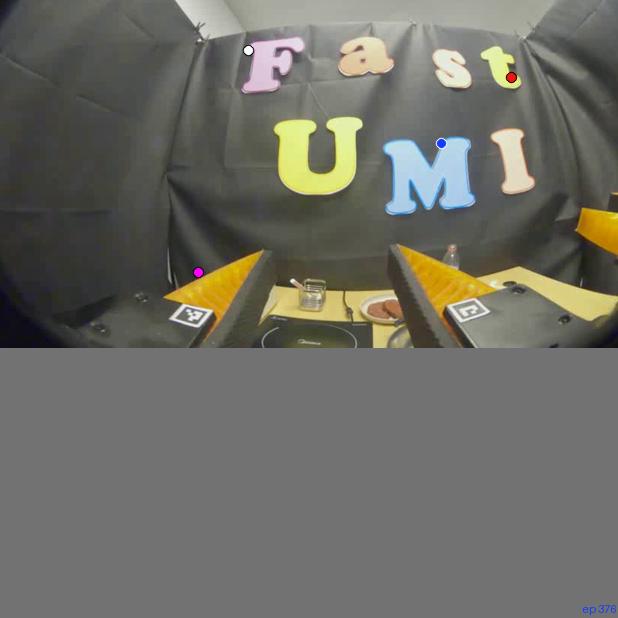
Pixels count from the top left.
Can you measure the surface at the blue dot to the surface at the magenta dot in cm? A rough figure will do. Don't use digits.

one hundred twenty-one centimetres

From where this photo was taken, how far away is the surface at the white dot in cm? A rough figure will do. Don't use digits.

one hundred twelve centimetres

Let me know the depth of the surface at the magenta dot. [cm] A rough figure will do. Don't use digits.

ninety-three centimetres

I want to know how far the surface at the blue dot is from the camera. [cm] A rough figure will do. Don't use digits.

eighty-six centimetres

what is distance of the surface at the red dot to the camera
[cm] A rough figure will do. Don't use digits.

eighty-two centimetres

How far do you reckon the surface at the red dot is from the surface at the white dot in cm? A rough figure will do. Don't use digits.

one hundred forty-four centimetres

